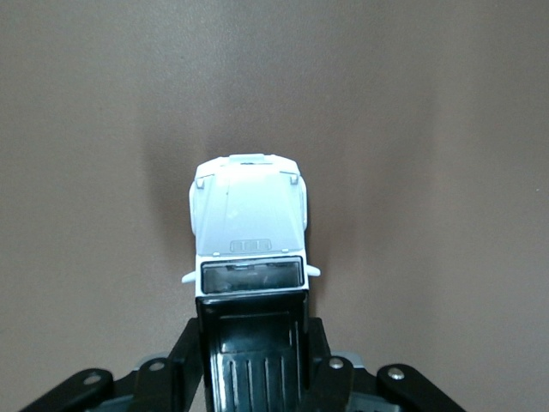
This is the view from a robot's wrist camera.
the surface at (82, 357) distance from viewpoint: 17 centimeters
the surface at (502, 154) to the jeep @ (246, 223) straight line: 13 centimeters
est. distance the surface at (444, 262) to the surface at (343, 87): 10 centimeters
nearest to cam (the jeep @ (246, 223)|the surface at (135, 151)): the jeep @ (246, 223)
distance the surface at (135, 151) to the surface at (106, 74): 4 centimeters
